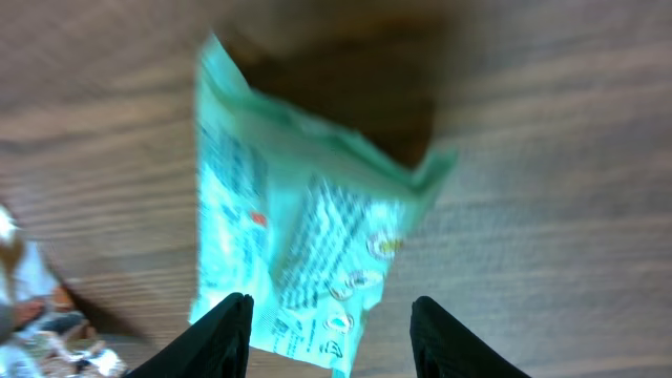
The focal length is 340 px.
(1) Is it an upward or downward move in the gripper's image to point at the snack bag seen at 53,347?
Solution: down
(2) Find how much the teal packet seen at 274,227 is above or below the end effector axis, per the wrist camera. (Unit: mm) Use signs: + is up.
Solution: 14
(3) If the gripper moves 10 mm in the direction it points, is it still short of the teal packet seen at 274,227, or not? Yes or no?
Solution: Yes
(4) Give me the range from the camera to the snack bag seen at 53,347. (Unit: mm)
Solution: 167
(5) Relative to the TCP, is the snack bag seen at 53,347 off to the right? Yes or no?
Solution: No
